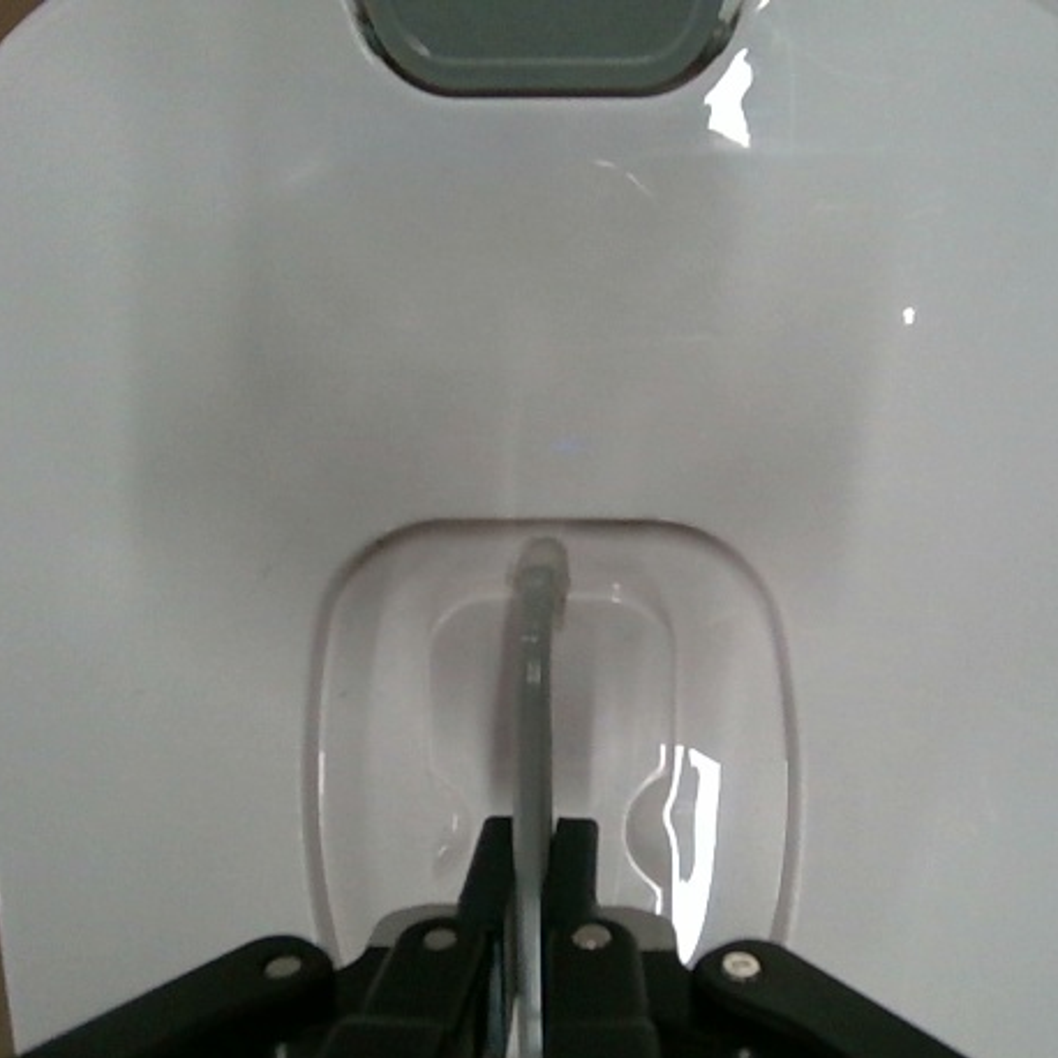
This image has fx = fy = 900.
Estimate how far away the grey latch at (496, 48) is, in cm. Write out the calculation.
Real size ≈ 6.1 cm
Edge pixels: (370, 48), (724, 48)
Size in pixels = 724 - 370 = 354 px
Distance = focal length * real size / size in pixels = 900 * 6.1 / 354 = 15.5 cm
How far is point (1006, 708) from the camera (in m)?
0.17
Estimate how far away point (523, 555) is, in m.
0.17
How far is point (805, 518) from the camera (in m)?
0.17
